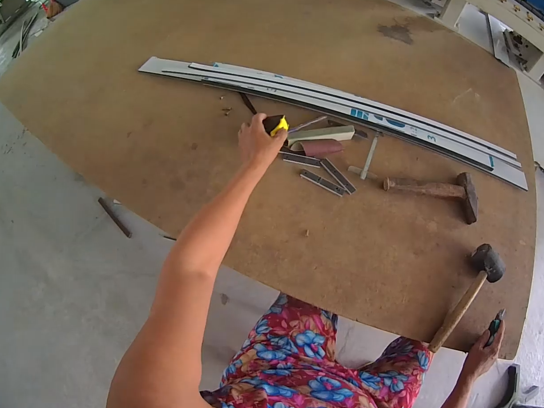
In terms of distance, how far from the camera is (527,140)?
59.2 cm

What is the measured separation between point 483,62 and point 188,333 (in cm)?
122.3

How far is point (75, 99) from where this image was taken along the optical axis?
627mm

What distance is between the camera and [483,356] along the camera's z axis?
361 millimetres

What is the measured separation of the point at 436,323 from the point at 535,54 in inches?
48.68

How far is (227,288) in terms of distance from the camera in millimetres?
994

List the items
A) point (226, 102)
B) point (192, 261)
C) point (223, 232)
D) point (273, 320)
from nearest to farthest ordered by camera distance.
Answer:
point (192, 261) < point (223, 232) < point (273, 320) < point (226, 102)

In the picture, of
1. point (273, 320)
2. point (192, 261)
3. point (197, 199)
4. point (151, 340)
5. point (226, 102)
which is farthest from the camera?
point (226, 102)

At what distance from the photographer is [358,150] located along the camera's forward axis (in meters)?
0.573

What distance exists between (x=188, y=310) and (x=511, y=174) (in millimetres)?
809

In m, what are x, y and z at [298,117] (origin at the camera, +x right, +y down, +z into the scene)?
(0.057, -0.193, 0.592)

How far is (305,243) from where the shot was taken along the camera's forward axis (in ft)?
1.687

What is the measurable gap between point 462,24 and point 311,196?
110.6cm

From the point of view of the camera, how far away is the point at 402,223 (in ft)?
1.723

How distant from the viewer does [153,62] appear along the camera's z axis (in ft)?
2.131

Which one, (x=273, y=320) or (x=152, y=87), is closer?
(x=273, y=320)

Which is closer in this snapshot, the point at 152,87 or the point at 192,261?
the point at 192,261

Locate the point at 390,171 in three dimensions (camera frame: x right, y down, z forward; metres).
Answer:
(0.261, -0.071, 0.566)

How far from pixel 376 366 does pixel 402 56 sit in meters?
0.877

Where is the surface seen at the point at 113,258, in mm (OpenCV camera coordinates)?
(-693, 241, 1035)

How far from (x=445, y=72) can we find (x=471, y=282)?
66.3 centimetres

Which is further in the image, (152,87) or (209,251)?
(152,87)

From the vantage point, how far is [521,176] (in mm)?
537
